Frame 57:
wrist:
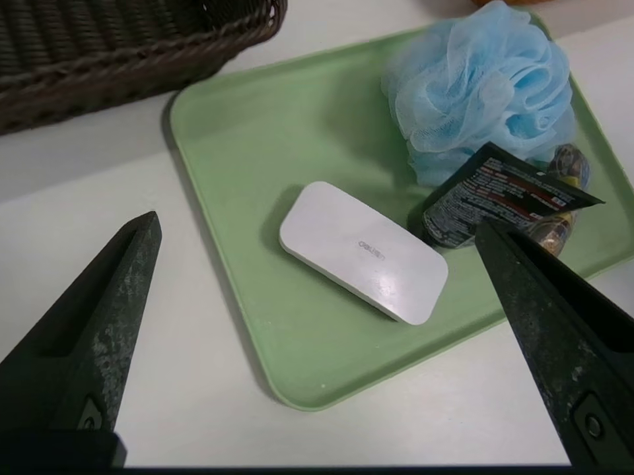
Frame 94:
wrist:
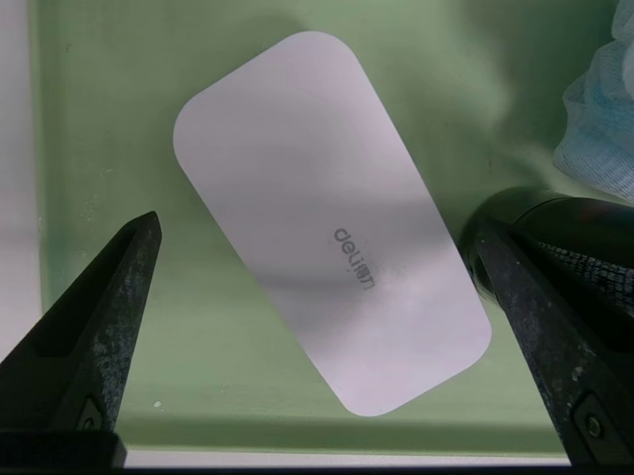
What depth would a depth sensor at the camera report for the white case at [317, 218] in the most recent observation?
13.0 centimetres or so.
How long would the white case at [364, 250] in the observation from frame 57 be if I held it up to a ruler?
12.9 centimetres end to end.
